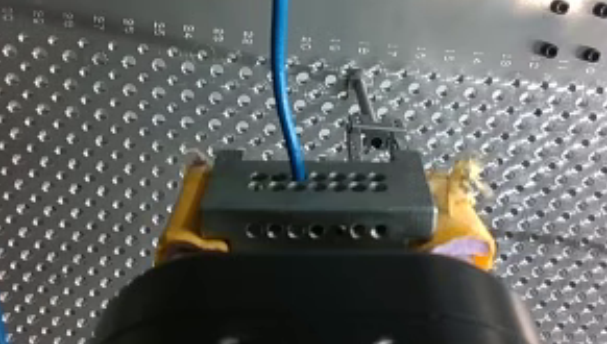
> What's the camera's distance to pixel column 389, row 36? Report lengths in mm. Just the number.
424
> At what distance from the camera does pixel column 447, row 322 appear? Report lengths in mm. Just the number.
78
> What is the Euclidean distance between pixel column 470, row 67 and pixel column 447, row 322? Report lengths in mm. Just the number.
380
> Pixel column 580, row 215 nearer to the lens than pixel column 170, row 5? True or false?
False
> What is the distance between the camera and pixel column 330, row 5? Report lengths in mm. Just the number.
416
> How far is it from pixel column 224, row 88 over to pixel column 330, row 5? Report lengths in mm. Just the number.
94
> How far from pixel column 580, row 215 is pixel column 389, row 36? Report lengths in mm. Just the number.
207
